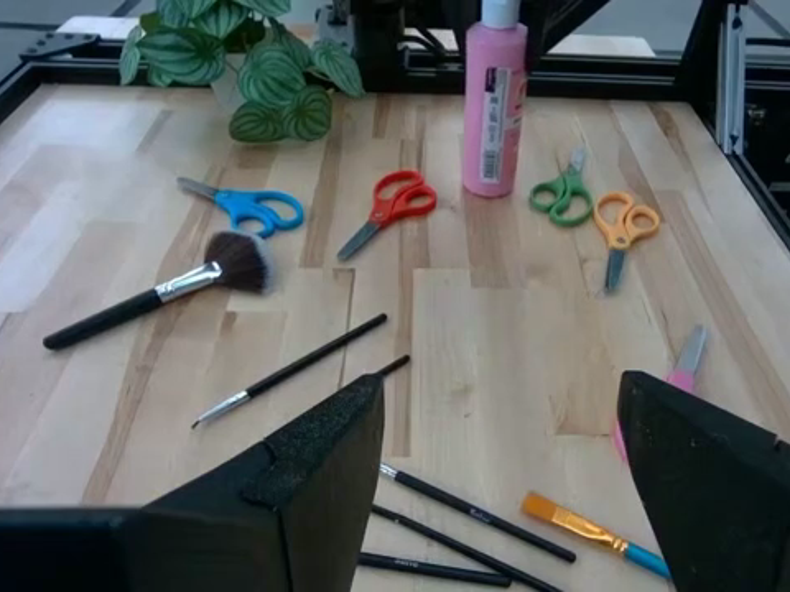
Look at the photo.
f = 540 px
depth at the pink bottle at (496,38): 38 cm
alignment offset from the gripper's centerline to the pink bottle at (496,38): right by 2 cm, up by 10 cm
